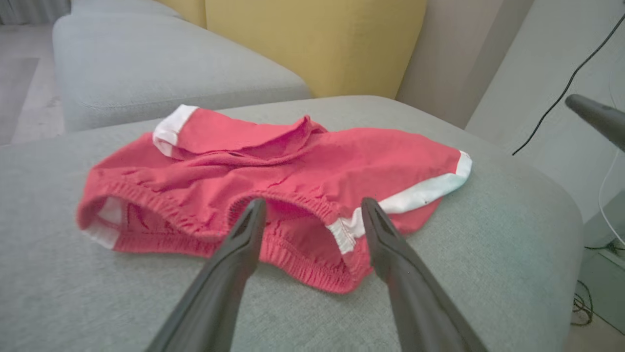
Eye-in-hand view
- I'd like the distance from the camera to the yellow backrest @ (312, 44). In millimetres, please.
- About 695 mm.
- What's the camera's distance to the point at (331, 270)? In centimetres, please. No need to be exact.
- That's 17 cm.
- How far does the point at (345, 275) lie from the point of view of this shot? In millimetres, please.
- About 167 mm.
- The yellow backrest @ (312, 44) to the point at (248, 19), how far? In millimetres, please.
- Straight line: 428 mm.
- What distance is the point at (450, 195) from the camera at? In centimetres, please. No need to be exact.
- Roughly 29 cm from the viewpoint.
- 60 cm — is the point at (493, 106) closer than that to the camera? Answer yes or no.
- No.
